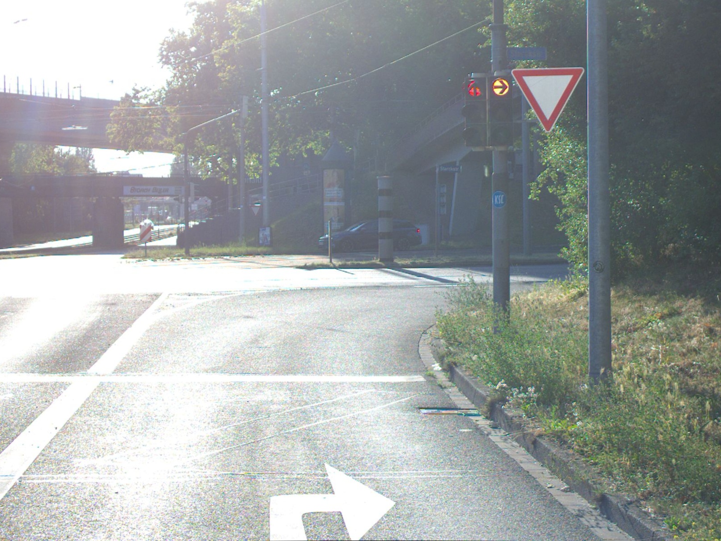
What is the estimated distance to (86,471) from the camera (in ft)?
31.5

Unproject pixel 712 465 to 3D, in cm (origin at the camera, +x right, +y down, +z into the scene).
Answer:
(186, 102, 816)

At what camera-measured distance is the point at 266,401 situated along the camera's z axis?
13173mm

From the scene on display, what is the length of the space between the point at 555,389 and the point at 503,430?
60 cm

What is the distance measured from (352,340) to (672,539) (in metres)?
12.7

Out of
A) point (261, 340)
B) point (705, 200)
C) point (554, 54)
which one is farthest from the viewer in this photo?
point (554, 54)

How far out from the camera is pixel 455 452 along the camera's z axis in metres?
10.3

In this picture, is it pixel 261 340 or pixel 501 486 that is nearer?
pixel 501 486

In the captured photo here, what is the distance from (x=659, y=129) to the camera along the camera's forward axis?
19.6m

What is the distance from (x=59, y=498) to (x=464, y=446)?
3144 millimetres

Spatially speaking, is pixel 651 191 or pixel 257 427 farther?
pixel 651 191

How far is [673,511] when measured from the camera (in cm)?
756

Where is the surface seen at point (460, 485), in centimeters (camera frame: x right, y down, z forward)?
(59, 126, 909)

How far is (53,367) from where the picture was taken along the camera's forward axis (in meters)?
16.1

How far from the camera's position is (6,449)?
1024 cm

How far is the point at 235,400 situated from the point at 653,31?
926cm

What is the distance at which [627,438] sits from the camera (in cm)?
957

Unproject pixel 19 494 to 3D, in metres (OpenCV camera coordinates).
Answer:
(-1.92, 1.25, 8.73)

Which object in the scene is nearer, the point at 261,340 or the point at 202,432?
the point at 202,432

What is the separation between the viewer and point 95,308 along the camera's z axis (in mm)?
26007

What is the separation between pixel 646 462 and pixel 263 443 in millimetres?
3160

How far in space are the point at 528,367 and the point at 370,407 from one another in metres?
1.41

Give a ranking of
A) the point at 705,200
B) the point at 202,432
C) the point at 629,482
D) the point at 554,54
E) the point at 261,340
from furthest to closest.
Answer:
the point at 554,54 → the point at 261,340 → the point at 705,200 → the point at 202,432 → the point at 629,482
